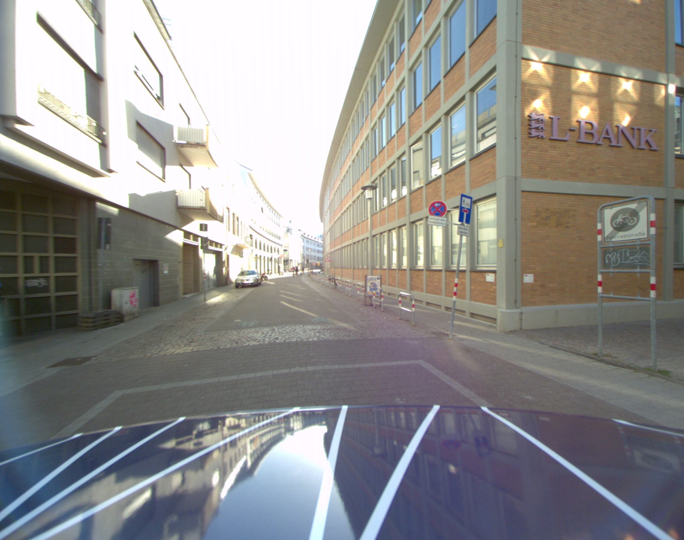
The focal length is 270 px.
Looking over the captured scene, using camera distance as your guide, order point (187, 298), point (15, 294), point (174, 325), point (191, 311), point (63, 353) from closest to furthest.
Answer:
point (63, 353)
point (15, 294)
point (174, 325)
point (191, 311)
point (187, 298)

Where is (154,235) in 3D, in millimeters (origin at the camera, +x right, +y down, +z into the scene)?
(-7551, -1376, 11029)

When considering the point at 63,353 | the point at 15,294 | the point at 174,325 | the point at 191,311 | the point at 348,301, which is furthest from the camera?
the point at 348,301

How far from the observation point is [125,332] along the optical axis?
7592mm

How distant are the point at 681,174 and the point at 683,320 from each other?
4.20 meters

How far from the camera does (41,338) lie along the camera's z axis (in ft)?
22.4

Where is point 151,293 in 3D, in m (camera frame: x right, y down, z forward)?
(-7.80, 0.96, 11.22)

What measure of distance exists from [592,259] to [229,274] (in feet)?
83.0

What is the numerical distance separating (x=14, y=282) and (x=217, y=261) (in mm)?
16689

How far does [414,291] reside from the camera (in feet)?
36.2

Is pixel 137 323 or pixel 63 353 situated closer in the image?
pixel 63 353

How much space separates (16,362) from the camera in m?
5.25

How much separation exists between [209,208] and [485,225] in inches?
472

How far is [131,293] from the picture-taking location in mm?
8554

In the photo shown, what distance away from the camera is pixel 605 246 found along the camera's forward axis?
14.6 feet

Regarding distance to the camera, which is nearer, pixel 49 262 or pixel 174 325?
pixel 49 262

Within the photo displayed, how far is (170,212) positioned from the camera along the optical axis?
1235 centimetres

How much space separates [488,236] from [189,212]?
12.8m

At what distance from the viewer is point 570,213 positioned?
683 cm

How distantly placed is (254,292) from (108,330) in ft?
34.6

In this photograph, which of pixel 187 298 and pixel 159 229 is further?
pixel 187 298

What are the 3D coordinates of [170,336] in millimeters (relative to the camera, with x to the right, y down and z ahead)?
(-4449, 1730, 7112)

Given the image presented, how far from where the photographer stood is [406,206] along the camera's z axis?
11497 mm
